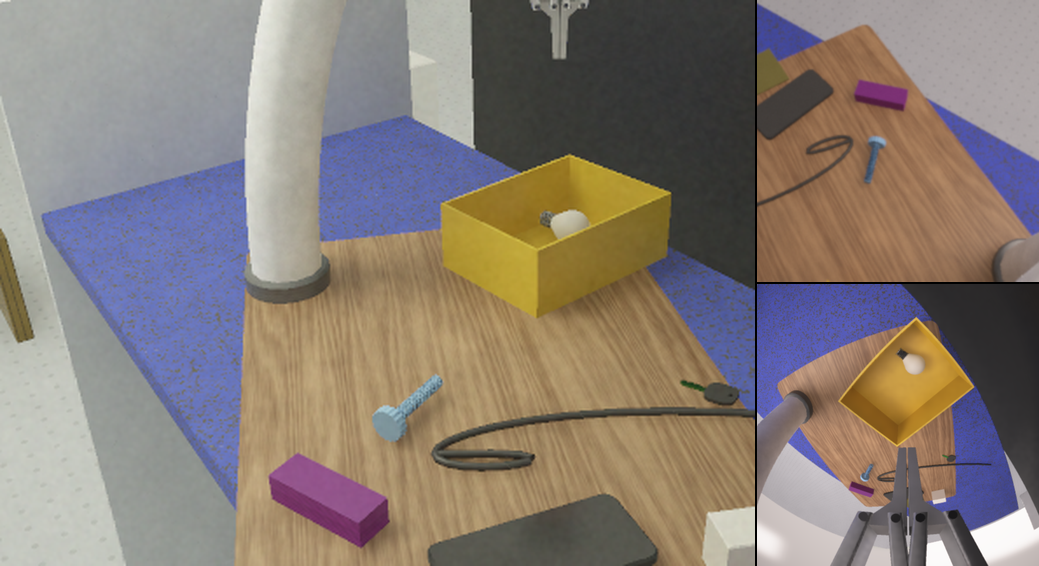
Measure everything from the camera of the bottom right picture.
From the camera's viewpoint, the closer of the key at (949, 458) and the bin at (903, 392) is the bin.
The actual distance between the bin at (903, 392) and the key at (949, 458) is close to 24 cm.
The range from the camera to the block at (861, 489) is 49 cm.
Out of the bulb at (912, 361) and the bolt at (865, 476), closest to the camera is the bulb.
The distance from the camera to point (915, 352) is 26 cm.
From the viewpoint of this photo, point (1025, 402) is 33 cm away.
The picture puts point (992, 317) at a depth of 22 cm.
